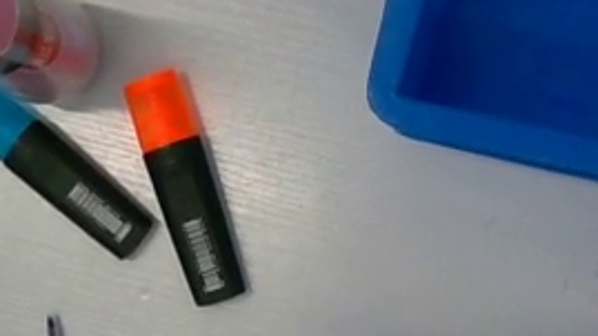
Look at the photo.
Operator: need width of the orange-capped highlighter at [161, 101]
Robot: 27 millimetres.
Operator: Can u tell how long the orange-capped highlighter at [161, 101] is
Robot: 104 millimetres.
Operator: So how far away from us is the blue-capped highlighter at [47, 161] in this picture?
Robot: 399 millimetres.
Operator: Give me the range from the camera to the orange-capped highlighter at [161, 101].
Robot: 382 millimetres.
